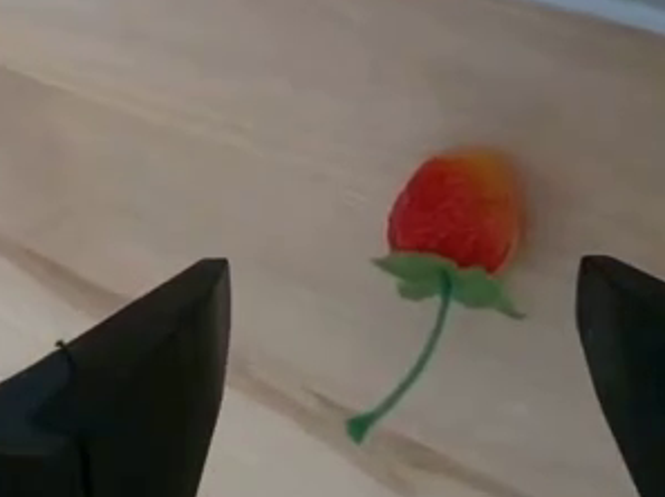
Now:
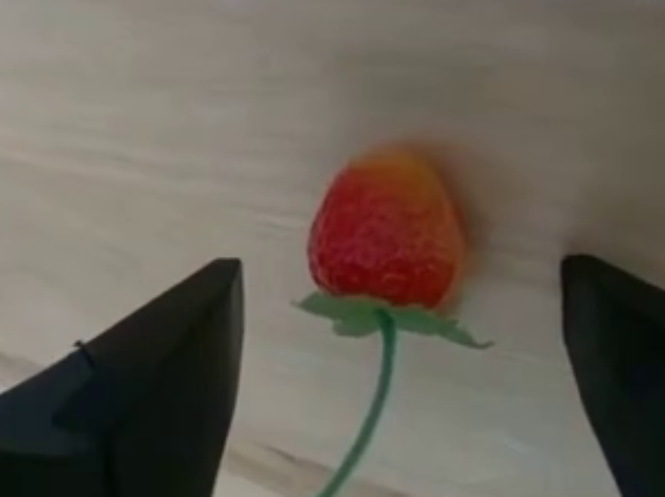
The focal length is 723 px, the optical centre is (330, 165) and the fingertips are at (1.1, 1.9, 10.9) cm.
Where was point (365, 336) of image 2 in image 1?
[422, 300]
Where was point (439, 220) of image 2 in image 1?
[505, 207]
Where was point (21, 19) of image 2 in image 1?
out of view
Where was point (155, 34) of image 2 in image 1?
[283, 30]
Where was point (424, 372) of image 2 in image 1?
[462, 338]
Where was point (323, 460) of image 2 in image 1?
[358, 406]
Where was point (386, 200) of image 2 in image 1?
[464, 186]
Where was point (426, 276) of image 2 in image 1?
[488, 250]
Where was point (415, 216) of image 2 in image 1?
[487, 201]
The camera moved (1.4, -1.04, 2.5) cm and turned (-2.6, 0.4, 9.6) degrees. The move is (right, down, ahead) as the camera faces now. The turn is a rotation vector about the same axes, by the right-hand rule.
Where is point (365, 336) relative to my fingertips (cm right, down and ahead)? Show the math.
Same point in image 1: (422, 300)
Lens distortion: small
Without the rotation = (422, 300) rotated by (2.6, -0.4, -9.6) degrees = (435, 250)
Shift in y = 250 - 336 = -86 px
Pixels from centre = 250 - 165 = 85 px
Depth = (focal length × move down - pixels from centre × move ahead) / shift = (723 × (-1.04) - 85 × 2.5) / (-86) = (-751.92 - 212.5) / (-86) = -964.42 / (-86) = 11.2 cm
Right of the camera = (x - centre x) × depth / focal length = (365 - 330) × 11.2 / 723 = 0.5 cm
Down from the camera = (y - centre y) × depth / focal length = (336 - 165) × 11.2 / 723 = 2.6 cm
From the fingertips = (right, down, depth) - fingertips = (0.5, 2.6, 11.2) - (1.1, 1.9, 10.9) = (-0.6, 0.7, 0.3) cm
Between the fingers? yes
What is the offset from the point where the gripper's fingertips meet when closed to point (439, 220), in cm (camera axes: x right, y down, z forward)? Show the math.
Same point in image 1: (505, 207)
Lens distortion: small
Without the rotation = (505, 207) rotated by (2.6, -0.4, -9.6) degrees = (501, 145)
Shift in y = 145 - 220 = -75 px
Pixels from centre = 145 - 165 = -20 px
Depth = (focal length × move down - pixels from centre × move ahead) / shift = (723 × (-1.04) - (-20) × 2.5) / (-75) = (-751.92 - (-50)) / (-75) = -701.92 / (-75) = 9.4 cm
Right of the camera = (x - centre x) × depth / focal length = (439 - 330) × 9.4 / 723 = 1.4 cm
Down from the camera = (y - centre y) × depth / focal length = (220 - 165) × 9.4 / 723 = 0.7 cm
From the fingertips = (right, down, depth) - fingertips = (1.4, 0.7, 9.4) - (1.1, 1.9, 10.9) = (0.3, -1.2, -1.5) cm
Between the fingers? maybe
